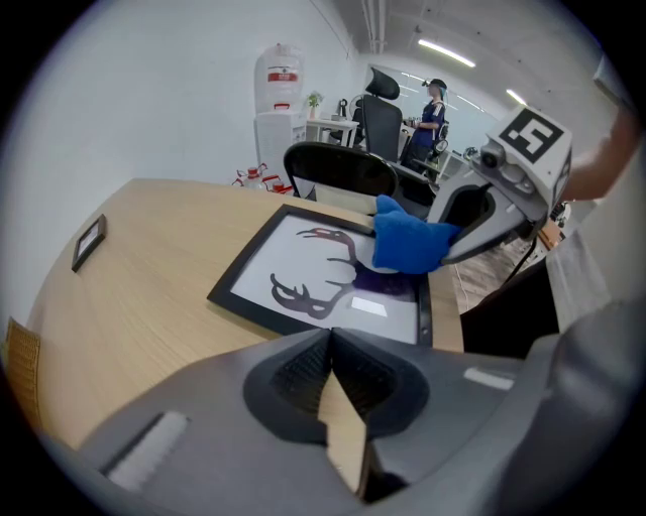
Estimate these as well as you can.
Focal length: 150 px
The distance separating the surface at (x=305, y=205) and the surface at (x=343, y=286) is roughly 147 mm.
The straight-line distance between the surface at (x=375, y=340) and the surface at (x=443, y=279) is 151 mm.
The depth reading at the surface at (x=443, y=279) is 168 mm.
